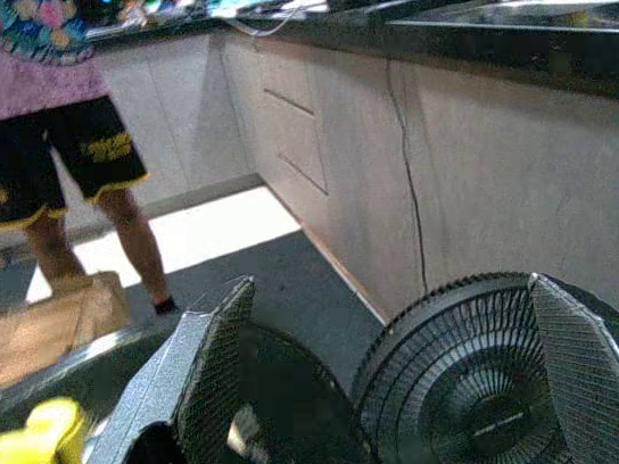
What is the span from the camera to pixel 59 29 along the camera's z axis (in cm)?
101.9

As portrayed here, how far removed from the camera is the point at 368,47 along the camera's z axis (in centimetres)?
85.0

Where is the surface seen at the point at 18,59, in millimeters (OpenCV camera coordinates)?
(-582, -346, 972)

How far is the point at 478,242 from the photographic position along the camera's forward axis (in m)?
0.728

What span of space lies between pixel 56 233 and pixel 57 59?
0.409 metres

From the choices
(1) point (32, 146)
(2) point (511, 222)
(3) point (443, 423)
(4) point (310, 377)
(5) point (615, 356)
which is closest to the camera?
(5) point (615, 356)

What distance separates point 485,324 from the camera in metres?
0.500

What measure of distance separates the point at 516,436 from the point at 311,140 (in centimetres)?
96.8

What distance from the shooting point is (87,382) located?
29.7 cm

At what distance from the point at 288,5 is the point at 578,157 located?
1078mm

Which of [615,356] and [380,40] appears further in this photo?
[380,40]

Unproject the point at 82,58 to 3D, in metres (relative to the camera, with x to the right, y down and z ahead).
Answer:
(-0.497, -0.381, 1.055)

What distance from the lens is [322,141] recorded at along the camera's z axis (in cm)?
124.0

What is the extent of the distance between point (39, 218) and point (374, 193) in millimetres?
774

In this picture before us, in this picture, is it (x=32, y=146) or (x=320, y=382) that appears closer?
(x=320, y=382)

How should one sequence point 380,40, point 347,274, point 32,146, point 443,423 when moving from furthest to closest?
point 347,274
point 32,146
point 380,40
point 443,423

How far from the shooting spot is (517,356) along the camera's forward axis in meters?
0.506

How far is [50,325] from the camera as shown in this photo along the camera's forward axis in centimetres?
86.7

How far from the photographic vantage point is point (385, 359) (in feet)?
1.586

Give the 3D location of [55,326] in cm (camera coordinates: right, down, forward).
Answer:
(-45.4, 17.0, 85.9)

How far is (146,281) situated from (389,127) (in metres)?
0.845

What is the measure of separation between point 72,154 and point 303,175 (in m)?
0.666

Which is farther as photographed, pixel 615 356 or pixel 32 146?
pixel 32 146
